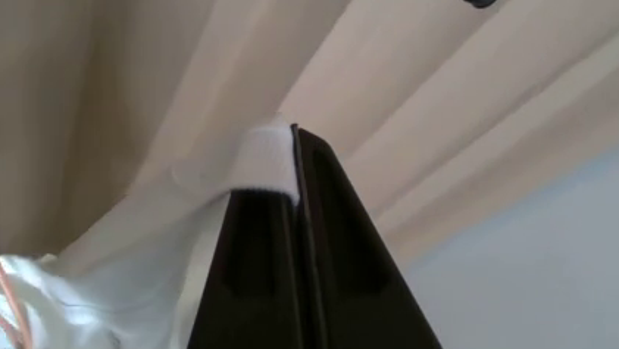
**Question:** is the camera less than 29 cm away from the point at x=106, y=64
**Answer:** no

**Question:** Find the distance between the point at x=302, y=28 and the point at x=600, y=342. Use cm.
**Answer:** 75.0

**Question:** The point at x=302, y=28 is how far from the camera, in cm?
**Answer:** 58.1

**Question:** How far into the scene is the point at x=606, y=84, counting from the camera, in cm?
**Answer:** 76.7

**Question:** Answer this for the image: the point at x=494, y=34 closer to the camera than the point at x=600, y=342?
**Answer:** yes

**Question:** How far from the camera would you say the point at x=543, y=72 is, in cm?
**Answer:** 71.7

